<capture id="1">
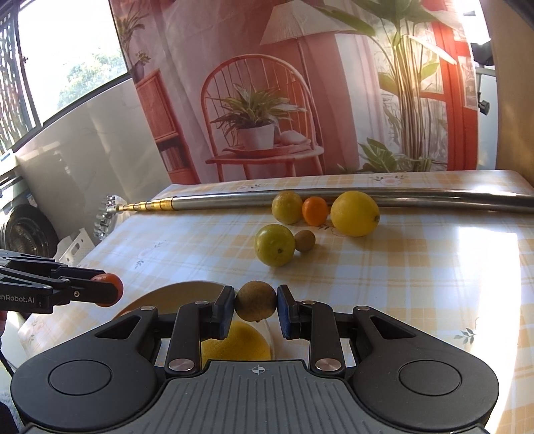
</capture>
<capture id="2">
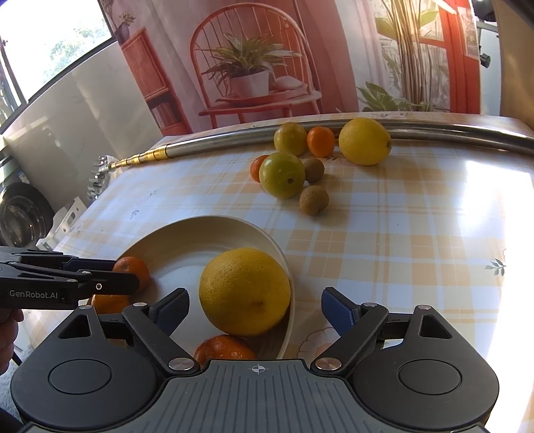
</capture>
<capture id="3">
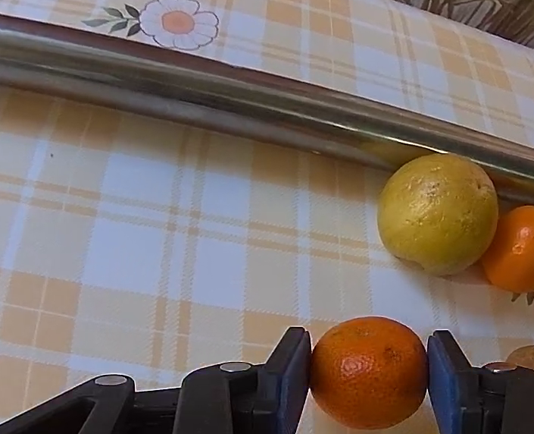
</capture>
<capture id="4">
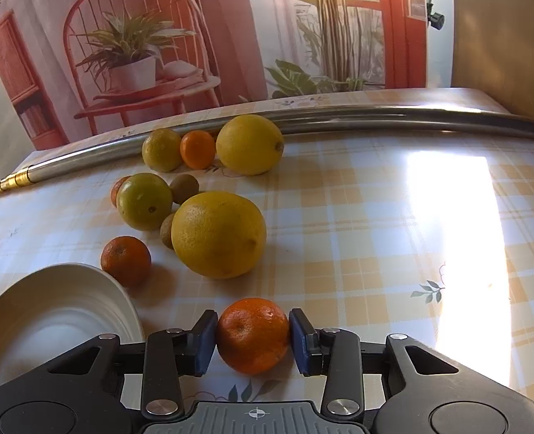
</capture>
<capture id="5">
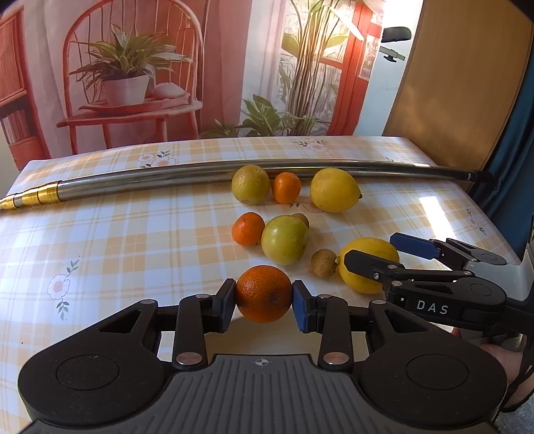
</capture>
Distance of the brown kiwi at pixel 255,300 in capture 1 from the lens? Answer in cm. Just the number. 12.7
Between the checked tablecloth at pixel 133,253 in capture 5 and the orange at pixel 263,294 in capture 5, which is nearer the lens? orange
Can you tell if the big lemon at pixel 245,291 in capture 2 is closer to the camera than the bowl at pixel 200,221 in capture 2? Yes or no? Yes
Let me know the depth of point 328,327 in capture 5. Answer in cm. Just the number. 7.6
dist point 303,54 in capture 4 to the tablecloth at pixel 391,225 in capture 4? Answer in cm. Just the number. 64.4
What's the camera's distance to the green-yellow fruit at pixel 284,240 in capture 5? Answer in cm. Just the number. 25.1
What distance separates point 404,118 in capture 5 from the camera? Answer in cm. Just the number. 64.3
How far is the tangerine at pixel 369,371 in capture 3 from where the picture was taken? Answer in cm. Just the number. 12.6
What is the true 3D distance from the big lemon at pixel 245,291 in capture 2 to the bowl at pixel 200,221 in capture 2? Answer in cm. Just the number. 12.7
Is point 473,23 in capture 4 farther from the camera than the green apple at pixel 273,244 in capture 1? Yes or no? Yes
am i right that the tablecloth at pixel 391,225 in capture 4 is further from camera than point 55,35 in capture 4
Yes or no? No
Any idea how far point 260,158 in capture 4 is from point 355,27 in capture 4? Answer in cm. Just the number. 60.5
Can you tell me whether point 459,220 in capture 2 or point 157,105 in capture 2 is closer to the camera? point 459,220 in capture 2
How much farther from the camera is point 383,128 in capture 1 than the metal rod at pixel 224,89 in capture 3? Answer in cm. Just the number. 44.8
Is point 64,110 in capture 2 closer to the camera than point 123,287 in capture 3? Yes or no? No
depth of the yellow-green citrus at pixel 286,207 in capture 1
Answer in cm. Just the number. 38.9
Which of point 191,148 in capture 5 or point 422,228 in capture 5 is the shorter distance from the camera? point 422,228 in capture 5
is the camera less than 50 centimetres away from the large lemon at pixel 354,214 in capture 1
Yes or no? Yes
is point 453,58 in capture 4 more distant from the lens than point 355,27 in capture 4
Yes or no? No
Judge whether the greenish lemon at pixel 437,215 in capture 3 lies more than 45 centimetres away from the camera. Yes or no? No
